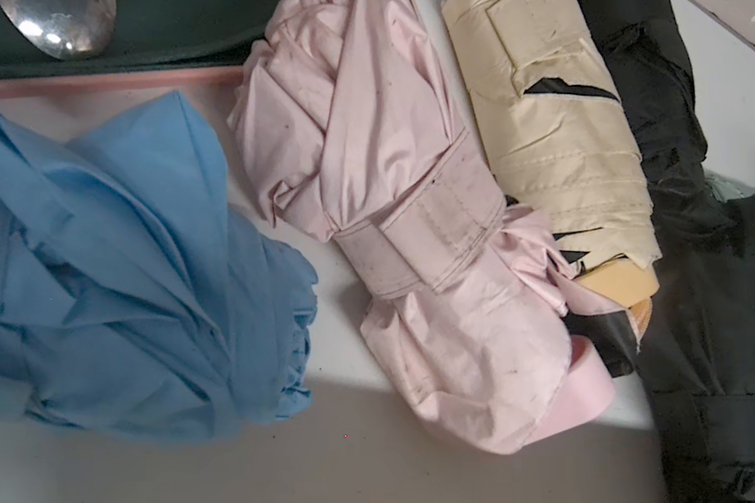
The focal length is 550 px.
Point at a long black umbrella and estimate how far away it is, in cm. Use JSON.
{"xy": [708, 303], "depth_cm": 28.2}
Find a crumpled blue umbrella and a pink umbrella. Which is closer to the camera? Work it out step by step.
Crumpled blue umbrella: pixel (45, 286), depth ≈ 12.2 cm
Pink umbrella: pixel (411, 227), depth ≈ 18.5 cm
Depths: 12.2 < 18.5
Closer to the camera: crumpled blue umbrella
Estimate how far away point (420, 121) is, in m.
0.181
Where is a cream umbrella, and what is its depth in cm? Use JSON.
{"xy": [547, 109], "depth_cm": 25.6}
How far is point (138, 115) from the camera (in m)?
0.130
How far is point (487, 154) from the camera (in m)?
0.276
